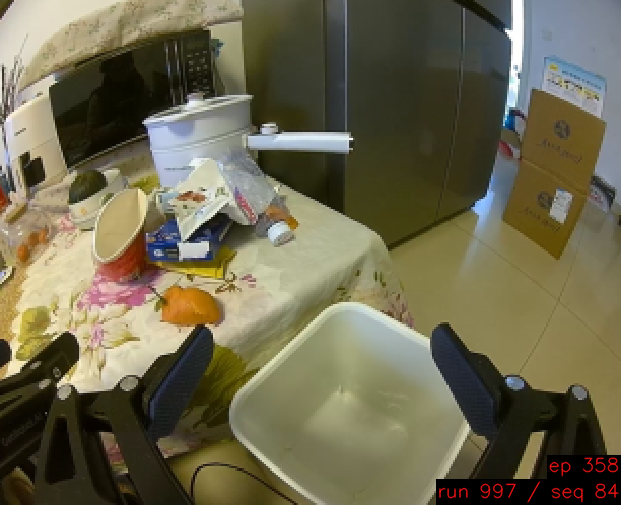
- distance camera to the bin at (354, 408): 43.5 centimeters.
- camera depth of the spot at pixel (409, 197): 69.9 centimeters.
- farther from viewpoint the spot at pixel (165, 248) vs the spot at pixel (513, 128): The spot at pixel (513, 128).
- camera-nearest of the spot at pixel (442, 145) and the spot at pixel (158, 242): The spot at pixel (158, 242).
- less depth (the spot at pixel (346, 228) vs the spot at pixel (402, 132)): The spot at pixel (346, 228).
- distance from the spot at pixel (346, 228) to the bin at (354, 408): 33.0 centimeters.
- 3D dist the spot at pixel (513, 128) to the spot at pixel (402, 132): 198.0 centimeters.
